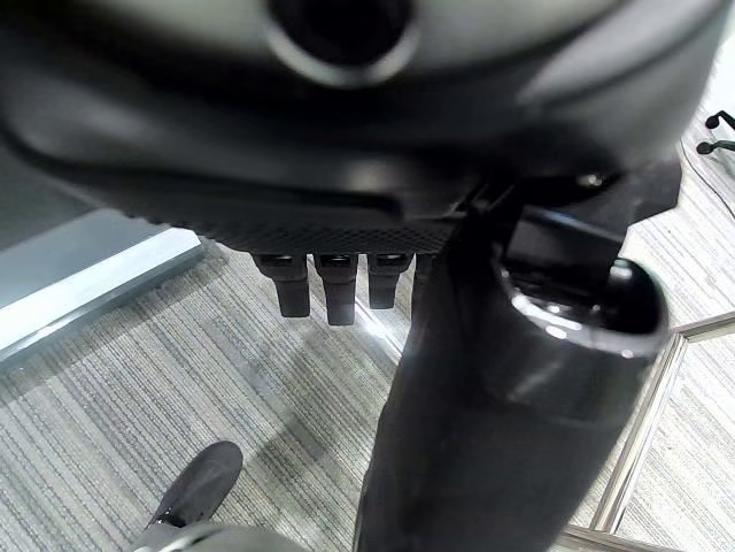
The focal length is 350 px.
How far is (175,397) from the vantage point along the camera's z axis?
0.52m

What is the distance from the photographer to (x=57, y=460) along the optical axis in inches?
18.40

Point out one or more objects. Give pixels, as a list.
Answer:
- striped grey carpet (138, 404)

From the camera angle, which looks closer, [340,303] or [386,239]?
[386,239]

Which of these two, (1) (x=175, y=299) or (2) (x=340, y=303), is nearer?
(2) (x=340, y=303)

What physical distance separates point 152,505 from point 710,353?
3.932ft

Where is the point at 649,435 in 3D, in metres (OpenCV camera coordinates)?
(0.523, 0.287, 0.686)

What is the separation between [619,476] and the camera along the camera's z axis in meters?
0.64

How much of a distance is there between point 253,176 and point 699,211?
144.3cm

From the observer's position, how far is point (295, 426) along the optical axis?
0.55m

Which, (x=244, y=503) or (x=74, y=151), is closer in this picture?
(x=74, y=151)

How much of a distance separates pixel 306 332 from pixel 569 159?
56.2 cm

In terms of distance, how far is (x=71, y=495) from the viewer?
462 mm

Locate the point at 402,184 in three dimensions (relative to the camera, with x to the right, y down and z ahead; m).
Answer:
(0.003, -0.019, 0.062)

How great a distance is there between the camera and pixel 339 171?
0.200ft

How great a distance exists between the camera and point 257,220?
7.2cm

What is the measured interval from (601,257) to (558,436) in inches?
1.32

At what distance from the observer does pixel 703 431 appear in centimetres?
75.5
